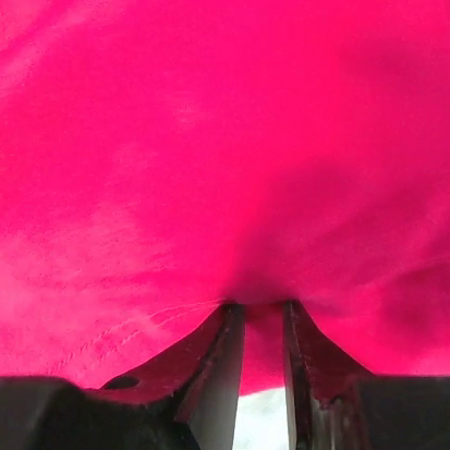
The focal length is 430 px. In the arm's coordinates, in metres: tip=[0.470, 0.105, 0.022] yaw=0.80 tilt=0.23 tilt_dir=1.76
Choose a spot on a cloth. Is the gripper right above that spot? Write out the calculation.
Cloth: pixel (144, 158)
Where the gripper would land: (262, 299)
Error right in the image: about -0.030 m
Error up in the image: about 0.054 m
Image right, in the arm's axes = (cos(yaw), sin(yaw)) = (cos(0.80), sin(0.80)) = (0.697, 0.717)
Image up, in the arm's axes = (-sin(yaw), cos(yaw)) = (-0.717, 0.697)
Move = error right * image right + error up * image up = -0.030 * (0.697, 0.717) + 0.054 * (-0.717, 0.697) = (-0.060, 0.016) m
New position = tip + move = (0.470, 0.105) + (-0.060, 0.016) = (0.410, 0.121) m
Length of the move = sqrt((-0.060)^2 + 0.016^2) = 0.062 m
Lined up (within 0.02 m)? 0.062 >= 0.02, so no
